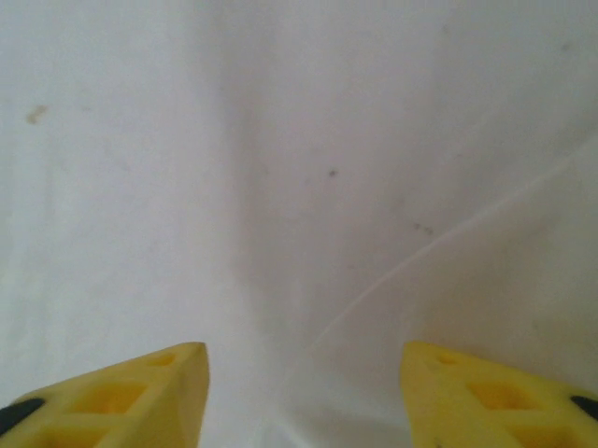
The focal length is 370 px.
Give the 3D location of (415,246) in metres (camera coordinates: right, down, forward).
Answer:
(0.029, 0.007, 0.095)

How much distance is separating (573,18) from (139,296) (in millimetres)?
169

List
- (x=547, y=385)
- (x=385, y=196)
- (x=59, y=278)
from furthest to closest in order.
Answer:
(x=59, y=278) > (x=385, y=196) > (x=547, y=385)

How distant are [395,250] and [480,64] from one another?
0.05m

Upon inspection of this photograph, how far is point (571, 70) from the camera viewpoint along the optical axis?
0.07 metres

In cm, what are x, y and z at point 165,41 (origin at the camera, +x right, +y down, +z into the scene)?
(-4.5, -5.9, 11.9)

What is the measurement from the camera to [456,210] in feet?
0.29

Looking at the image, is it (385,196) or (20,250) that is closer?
(385,196)

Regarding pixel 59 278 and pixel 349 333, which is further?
pixel 59 278

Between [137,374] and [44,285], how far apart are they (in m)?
0.16

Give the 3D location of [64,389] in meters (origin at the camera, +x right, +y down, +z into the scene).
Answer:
(-0.044, 0.031, 0.067)

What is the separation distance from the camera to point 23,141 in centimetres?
17.6

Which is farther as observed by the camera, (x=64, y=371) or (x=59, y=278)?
(x=64, y=371)

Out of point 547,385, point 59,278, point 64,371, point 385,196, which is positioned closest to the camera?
point 547,385

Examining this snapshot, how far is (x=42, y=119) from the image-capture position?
0.539 ft

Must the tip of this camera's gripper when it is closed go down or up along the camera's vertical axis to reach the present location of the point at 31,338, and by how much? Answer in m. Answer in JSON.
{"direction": "down", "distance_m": 0.036}

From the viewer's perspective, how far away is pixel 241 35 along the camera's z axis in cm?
10.5

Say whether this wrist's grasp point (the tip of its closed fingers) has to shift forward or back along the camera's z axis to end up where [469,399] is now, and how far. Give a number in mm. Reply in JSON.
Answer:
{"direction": "back", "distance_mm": 30}

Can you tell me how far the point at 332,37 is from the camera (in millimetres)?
92

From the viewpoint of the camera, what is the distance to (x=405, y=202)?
0.09 m

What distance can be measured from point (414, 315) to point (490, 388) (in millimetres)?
30

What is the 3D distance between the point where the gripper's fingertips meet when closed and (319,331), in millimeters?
23

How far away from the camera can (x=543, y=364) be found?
0.09 metres

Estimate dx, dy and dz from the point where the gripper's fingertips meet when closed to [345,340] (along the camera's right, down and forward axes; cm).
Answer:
(1.3, 0.1, 1.9)

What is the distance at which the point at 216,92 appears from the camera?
0.11 metres

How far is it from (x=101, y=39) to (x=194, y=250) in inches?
3.36

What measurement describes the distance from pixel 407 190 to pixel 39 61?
6.48 inches
